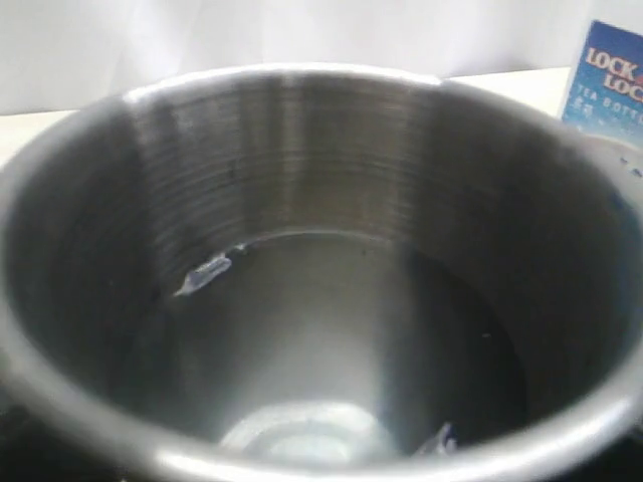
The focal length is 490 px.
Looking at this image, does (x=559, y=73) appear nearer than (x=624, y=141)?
No

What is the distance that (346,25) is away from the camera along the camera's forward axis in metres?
0.390

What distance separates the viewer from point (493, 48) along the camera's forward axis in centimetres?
44.0

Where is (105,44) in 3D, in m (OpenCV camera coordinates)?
(-0.149, -0.121, 0.348)

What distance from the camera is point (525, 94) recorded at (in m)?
0.406

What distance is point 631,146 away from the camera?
0.515ft

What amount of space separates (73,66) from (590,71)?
12.88 inches

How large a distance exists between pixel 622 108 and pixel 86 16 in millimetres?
323

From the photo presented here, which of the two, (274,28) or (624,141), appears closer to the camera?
(624,141)

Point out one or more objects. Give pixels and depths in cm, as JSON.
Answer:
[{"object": "blue printed label", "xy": [608, 84], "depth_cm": 15.8}]

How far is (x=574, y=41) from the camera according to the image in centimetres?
45.4

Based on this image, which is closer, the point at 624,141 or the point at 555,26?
the point at 624,141

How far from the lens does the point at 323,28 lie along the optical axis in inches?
15.23

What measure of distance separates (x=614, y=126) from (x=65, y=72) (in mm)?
342

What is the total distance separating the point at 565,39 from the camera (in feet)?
1.480

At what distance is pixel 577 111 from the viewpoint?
0.172m

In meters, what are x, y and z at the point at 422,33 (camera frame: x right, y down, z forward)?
(0.085, -0.153, 0.412)

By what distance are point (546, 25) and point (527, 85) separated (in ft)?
0.209
